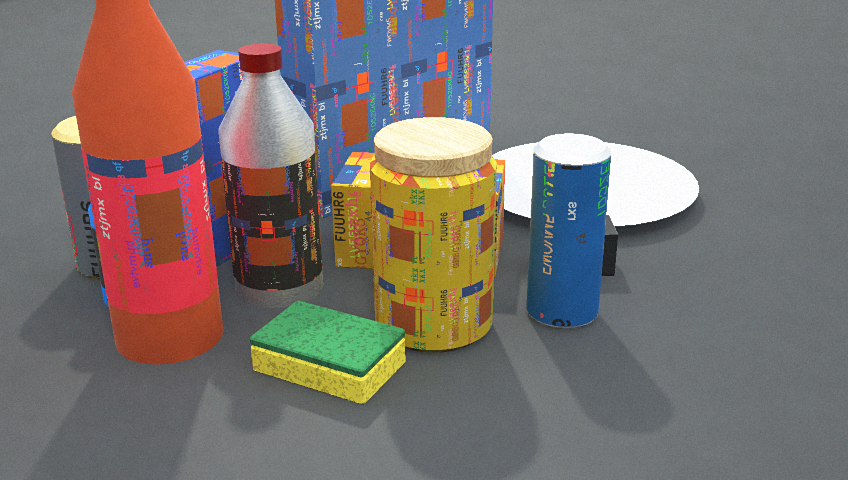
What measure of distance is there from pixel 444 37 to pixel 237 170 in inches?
11.95

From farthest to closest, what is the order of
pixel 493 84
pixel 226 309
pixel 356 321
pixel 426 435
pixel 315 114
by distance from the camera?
1. pixel 493 84
2. pixel 315 114
3. pixel 226 309
4. pixel 356 321
5. pixel 426 435

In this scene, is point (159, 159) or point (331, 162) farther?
point (331, 162)

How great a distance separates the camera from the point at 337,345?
636 mm

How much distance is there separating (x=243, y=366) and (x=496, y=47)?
2.829 ft

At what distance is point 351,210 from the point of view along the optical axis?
77.0 centimetres

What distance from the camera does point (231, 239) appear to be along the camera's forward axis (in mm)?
730

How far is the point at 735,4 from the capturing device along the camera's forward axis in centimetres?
165.1

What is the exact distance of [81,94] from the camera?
1.949ft

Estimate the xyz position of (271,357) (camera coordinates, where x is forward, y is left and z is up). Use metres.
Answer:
(0.643, 0.101, -0.078)

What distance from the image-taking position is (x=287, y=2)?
81.9 centimetres

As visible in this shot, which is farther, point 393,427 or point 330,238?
point 330,238

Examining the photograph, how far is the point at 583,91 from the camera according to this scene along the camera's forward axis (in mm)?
1217

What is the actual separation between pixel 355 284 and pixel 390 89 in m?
0.21

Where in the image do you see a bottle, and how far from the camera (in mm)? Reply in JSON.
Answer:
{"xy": [270, 186], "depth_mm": 692}

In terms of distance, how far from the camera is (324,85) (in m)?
0.83

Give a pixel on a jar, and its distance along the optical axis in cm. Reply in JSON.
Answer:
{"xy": [434, 231], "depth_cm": 63.0}

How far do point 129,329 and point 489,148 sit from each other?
0.893 feet

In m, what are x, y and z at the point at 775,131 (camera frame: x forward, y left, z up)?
(1.080, -0.391, 0.121)
